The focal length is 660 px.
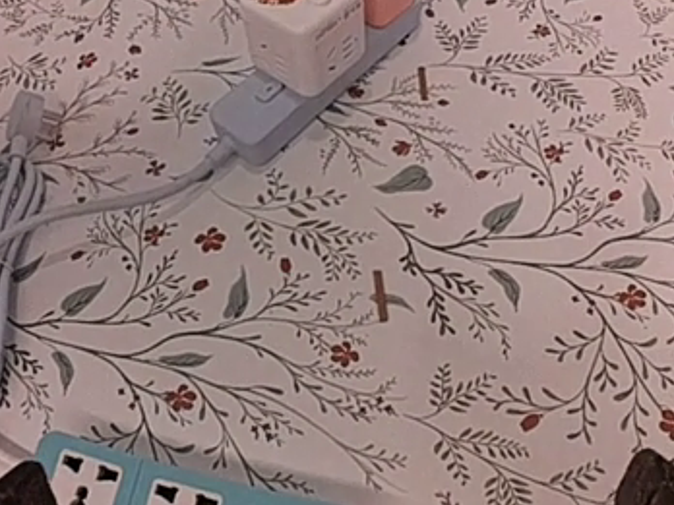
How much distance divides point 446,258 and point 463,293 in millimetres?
23

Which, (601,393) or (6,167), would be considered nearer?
(601,393)

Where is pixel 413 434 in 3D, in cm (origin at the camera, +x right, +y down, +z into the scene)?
(3.8, 9.1, 32.1)

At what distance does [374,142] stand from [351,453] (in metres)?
0.192

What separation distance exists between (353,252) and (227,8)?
0.236 metres

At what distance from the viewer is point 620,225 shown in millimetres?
369

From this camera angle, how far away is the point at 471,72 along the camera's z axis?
17.08 inches

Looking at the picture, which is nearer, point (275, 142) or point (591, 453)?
point (591, 453)

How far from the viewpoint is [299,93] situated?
392 millimetres

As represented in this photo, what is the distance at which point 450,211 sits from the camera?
15.00 inches

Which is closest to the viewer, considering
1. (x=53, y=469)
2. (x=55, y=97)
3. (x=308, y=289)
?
(x=53, y=469)

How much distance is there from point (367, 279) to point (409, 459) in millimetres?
102

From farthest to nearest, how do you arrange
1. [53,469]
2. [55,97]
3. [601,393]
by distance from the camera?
[55,97] > [601,393] > [53,469]

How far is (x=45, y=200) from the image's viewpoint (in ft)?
1.324

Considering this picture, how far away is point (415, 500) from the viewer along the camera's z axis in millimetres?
305

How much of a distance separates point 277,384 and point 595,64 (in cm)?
30.7

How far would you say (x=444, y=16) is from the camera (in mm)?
462

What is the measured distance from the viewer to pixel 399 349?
1.127 ft

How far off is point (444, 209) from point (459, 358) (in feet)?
0.301

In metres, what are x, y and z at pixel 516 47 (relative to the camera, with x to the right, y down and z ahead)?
(0.129, -0.144, 0.444)

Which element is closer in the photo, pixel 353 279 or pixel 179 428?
pixel 179 428

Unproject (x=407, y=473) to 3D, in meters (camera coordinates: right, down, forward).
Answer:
(0.034, 0.108, 0.311)

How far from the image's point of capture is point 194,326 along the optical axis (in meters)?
0.356
